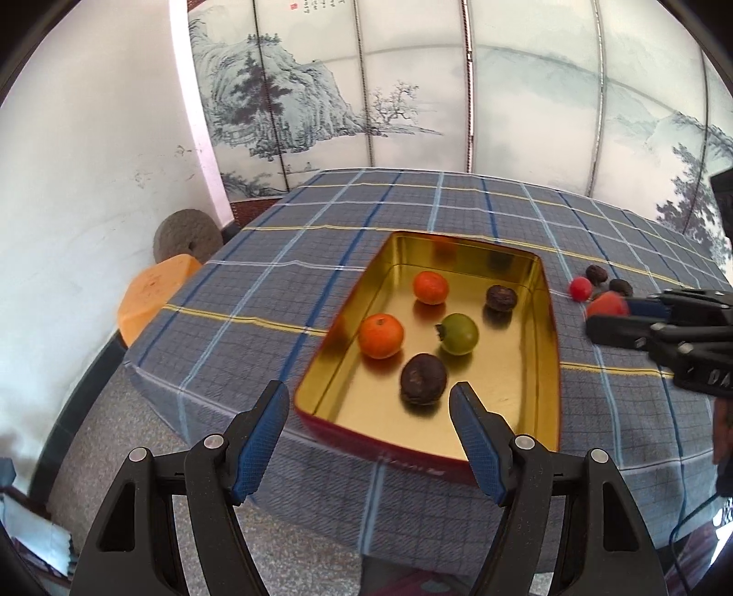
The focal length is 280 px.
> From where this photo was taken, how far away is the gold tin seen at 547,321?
21.3cm
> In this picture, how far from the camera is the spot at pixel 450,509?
15.2cm
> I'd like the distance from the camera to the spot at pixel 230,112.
112.4cm
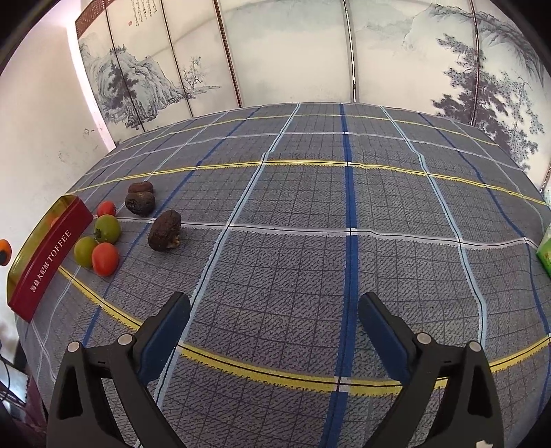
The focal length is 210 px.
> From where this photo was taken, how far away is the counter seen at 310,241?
16.1cm
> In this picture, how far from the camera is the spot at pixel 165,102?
105.7cm
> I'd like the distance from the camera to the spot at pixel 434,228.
14.7cm
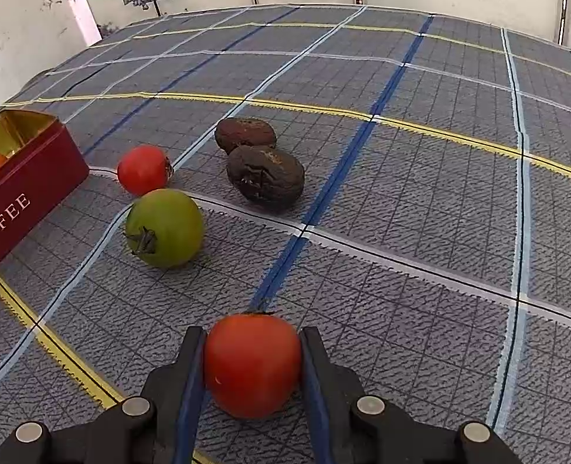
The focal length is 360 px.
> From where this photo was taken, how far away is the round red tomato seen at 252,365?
9.9cm
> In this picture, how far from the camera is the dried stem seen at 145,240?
14.5cm
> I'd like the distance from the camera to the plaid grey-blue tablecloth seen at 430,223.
16.5cm
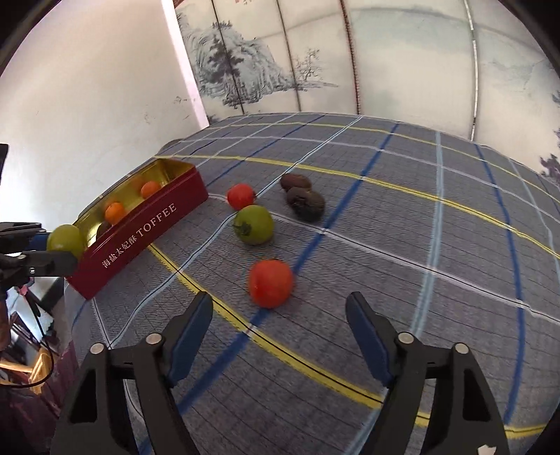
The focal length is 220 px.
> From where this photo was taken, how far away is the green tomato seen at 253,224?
18.2cm
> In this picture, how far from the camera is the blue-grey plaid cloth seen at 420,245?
16.3cm
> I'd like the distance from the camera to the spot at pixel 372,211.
20.7cm
